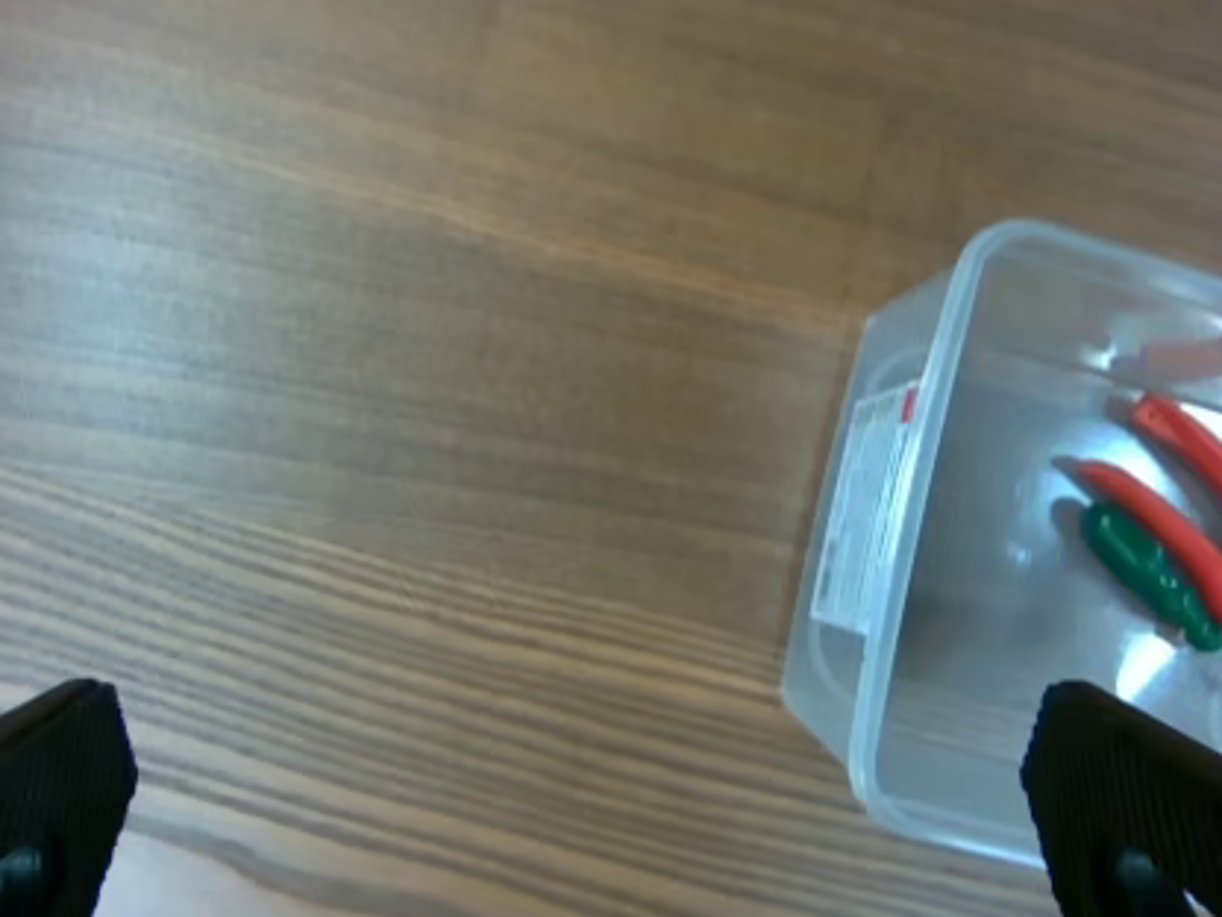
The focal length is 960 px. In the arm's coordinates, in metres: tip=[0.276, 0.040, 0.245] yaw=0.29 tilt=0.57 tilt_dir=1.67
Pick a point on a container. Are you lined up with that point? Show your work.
Container: at (967, 609)
Spot straight below the gripper: (497, 554)
Error right in the picture ≈ 0.185 m
Error up in the picture ≈ -0.022 m
Picture right, in the arm's axes = (cos(yaw), sin(yaw)) = (cos(0.29), sin(0.29)) = (0.958, 0.286)
Picture up, in the arm's axes = (-sin(yaw), cos(yaw)) = (-0.286, 0.958)
Move = error right × picture right + error up × picture up = 0.185 × (0.958, 0.286) + (-0.022) × (-0.286, 0.958) = (0.184, 0.032) m
New position = tip + move = (0.276, 0.040) + (0.184, 0.032) = (0.460, 0.072) m
Length of the move = √(0.184² + 0.032²) = 0.187 m
Lined up (within 0.02 m)? 0.187 ≥ 0.02, so no
